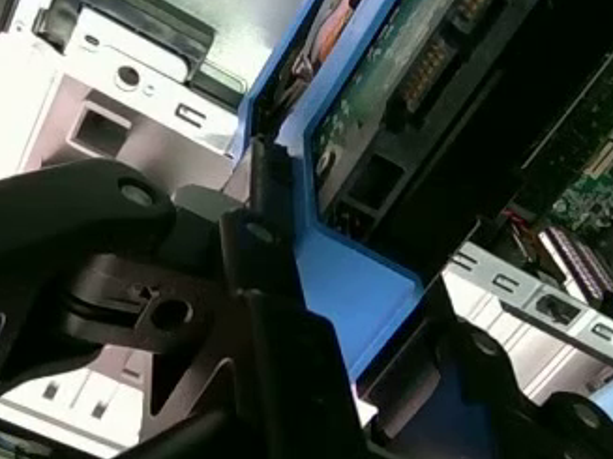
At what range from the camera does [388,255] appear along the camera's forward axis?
13.8 cm

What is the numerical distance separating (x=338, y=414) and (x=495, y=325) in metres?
0.47

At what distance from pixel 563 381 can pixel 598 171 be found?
0.592 feet

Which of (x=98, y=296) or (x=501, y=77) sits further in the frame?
(x=501, y=77)

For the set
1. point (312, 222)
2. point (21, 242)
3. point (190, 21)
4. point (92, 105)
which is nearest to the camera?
point (21, 242)

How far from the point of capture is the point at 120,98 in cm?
27.8

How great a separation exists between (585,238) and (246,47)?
294 mm

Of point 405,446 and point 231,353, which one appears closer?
point 231,353

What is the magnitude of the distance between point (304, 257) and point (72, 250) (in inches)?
1.92

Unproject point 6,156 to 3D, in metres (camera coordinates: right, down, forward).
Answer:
(-0.191, -0.046, 0.467)

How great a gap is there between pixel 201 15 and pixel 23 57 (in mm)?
207

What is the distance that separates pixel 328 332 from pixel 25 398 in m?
0.53

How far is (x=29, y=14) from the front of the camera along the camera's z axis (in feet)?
0.87

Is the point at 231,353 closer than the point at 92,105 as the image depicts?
Yes

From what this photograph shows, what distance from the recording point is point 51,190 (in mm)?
99

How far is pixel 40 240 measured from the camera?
3.53 inches

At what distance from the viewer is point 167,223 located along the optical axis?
4.35 inches

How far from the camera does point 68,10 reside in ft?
0.88

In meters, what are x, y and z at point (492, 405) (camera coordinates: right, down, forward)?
(0.027, 0.026, 0.107)

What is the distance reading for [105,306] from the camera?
0.341ft

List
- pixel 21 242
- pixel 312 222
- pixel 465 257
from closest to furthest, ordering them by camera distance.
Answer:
pixel 21 242 < pixel 312 222 < pixel 465 257

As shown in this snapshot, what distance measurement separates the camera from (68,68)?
271 millimetres

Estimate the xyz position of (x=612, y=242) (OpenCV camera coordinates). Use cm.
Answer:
(19.1, 0.9, 47.0)
